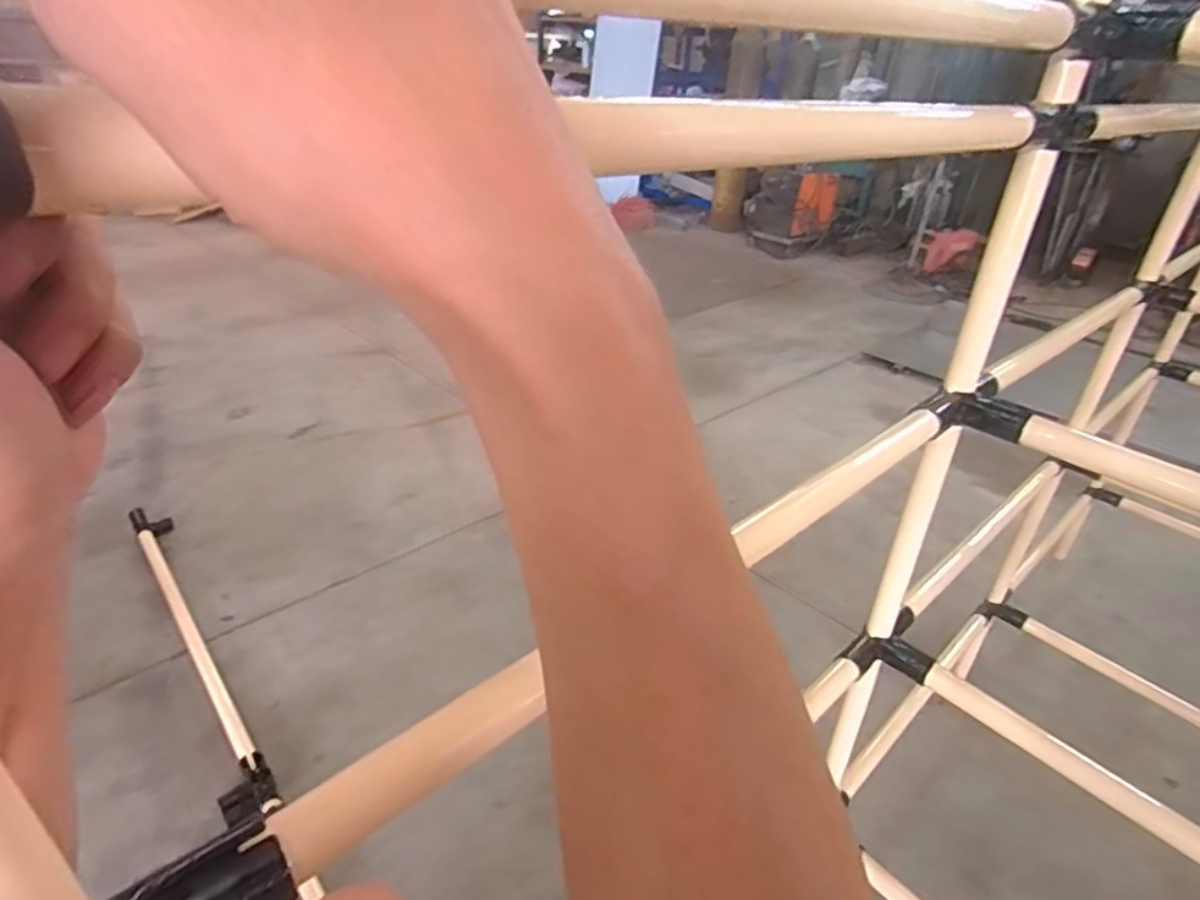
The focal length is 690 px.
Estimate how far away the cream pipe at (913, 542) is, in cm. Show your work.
Endpoints: (947, 429), (876, 637)
Physical size ≈ 22.6 cm
Size in the image = √((947 − 876)² + (637 − 429)²) = 220 px
Distance from the camera = focal length × physical size / size in the image = 690 × 22.6 / 220 = 70.9 cm
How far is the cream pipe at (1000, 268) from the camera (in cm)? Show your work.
Endpoints: (1040, 147), (958, 391)
Physical size ≈ 21.4 cm
Size in the image = √((1040 − 958)² + (391 − 147)²) = 257 px
Distance from the camera = focal length × physical size / size in the image = 690 × 21.4 / 257 = 57.5 cm
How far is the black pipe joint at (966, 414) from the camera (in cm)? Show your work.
Endpoints: (915, 407), (1028, 422)
Physical size ≈ 10.3 cm
Size in the image = √((1028 − 915)² + (422 − 407)²) = 114 px
Distance from the camera = focal length × physical size / size in the image = 690 × 10.3 / 114 = 62.3 cm
